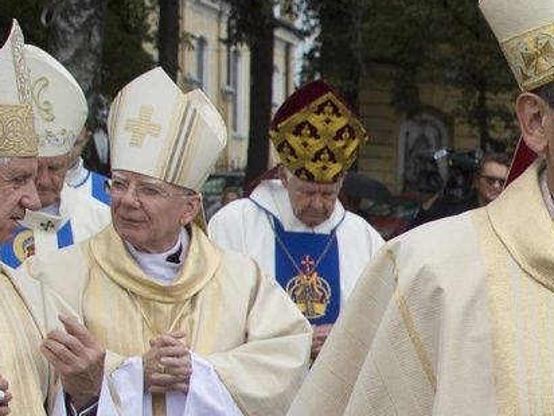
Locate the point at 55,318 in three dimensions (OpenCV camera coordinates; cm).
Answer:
(-70, 35, 491)

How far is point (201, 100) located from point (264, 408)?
1571 mm

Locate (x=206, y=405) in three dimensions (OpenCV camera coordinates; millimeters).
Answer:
(-250, 701, 5499)

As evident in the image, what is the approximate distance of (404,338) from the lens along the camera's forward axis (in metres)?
3.35

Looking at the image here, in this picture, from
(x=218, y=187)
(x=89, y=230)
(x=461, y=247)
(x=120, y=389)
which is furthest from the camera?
(x=218, y=187)

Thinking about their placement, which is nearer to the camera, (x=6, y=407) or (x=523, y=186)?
(x=523, y=186)

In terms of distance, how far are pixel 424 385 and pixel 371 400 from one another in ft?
0.44

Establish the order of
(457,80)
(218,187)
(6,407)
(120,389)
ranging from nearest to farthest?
1. (6,407)
2. (120,389)
3. (218,187)
4. (457,80)

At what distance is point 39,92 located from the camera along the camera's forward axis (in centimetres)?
723

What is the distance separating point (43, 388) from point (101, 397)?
178mm

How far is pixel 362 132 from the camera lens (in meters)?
7.71

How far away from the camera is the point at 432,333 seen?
10.9 feet

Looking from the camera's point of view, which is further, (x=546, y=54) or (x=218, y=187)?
(x=218, y=187)

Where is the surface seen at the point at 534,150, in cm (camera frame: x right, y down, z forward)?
(56, -13, 341)

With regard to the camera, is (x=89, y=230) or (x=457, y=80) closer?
(x=89, y=230)

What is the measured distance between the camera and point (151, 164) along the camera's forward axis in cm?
594

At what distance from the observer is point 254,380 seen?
568cm

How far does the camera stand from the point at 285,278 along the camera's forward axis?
291 inches

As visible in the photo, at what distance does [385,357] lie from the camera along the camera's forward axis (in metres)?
3.38

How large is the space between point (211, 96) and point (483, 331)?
40.8 m

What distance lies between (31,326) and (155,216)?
3.92 feet

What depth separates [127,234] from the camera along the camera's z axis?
5.78 meters

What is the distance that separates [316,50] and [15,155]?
18.2 meters
